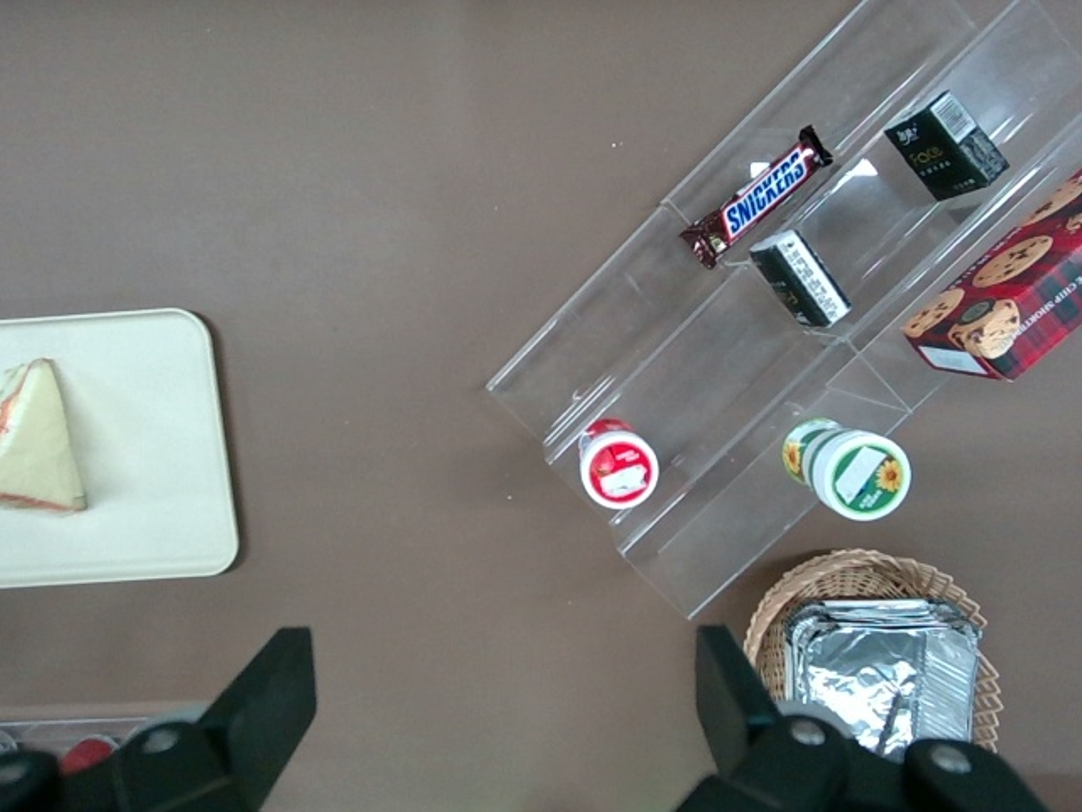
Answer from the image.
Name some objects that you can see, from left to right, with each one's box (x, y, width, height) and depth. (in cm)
1. white red container: [580, 418, 79, 93], 43.0 cm
2. chocolate bar: [681, 125, 152, 144], 51.1 cm
3. wicker basket: [744, 550, 259, 201], 64.5 cm
4. chocolate bar: [749, 230, 101, 96], 42.9 cm
5. white green container: [783, 420, 128, 101], 38.7 cm

